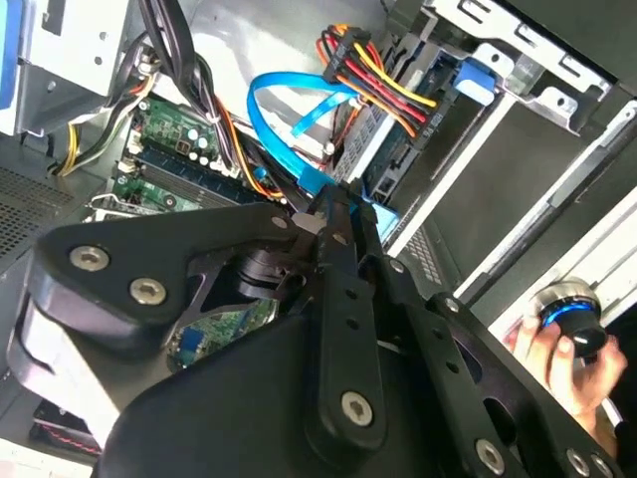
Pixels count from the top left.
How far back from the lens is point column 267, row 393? About 6.6 cm from the camera.
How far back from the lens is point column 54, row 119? About 19.8 cm from the camera.
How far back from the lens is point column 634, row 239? About 39.0 cm from the camera.
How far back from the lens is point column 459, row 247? About 27.2 cm from the camera.
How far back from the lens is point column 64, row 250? About 6.7 cm from the camera.
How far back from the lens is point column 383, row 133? About 18.8 cm from the camera.
